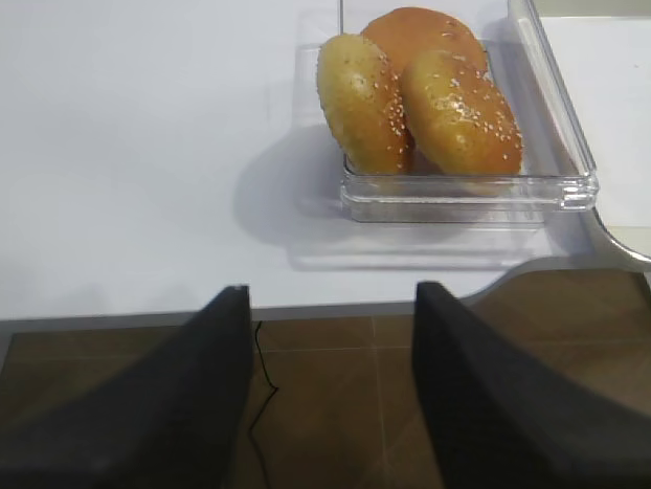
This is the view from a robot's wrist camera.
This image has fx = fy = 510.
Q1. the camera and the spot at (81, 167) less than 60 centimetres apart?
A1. Yes.

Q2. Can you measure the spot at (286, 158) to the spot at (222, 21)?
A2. 16.0 centimetres.

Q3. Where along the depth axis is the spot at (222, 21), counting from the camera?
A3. 42.1 centimetres.

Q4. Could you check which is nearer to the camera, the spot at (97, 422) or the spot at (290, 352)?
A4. The spot at (97, 422).

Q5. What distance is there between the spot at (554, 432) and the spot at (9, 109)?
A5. 41.5 centimetres.

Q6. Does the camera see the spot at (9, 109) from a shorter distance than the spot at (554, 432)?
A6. No.

